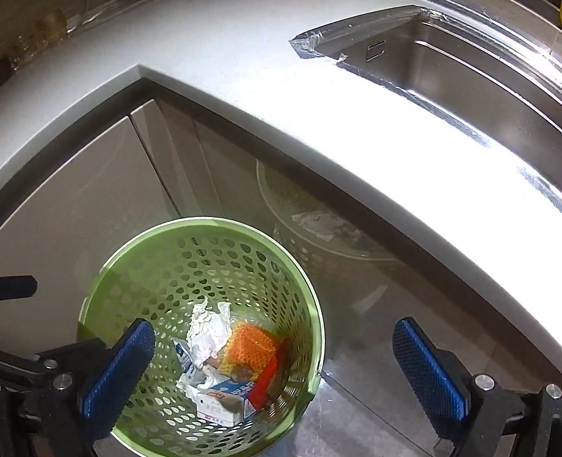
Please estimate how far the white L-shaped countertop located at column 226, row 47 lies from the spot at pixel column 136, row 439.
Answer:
~39.0 centimeters
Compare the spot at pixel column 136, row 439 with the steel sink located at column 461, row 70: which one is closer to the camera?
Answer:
the spot at pixel column 136, row 439
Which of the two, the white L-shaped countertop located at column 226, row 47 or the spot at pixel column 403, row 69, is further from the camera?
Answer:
the spot at pixel column 403, row 69
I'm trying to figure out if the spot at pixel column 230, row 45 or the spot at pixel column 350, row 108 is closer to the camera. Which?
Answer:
the spot at pixel column 350, row 108
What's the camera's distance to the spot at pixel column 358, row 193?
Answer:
~15.1 centimeters
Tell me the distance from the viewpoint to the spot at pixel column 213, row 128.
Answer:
~24.5 centimeters
